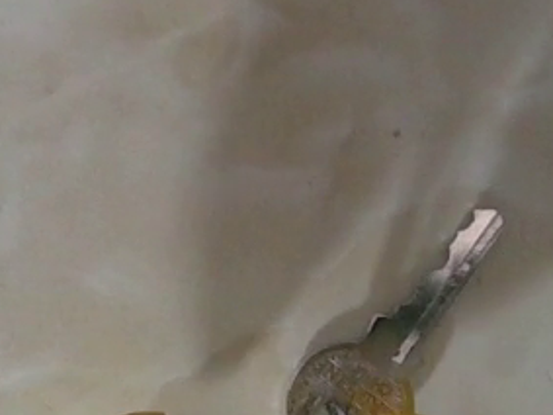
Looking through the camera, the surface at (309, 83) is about 0.100 m away.
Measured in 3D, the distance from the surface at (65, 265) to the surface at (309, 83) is 0.039 m.
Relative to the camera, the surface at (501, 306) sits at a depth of 0.104 m.
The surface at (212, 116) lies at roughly 0.099 m from the camera.
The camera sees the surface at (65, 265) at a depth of 0.098 m.
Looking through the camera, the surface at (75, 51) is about 0.096 m away.
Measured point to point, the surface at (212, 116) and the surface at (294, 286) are 0.025 m apart.
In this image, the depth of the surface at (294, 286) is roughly 0.101 m.
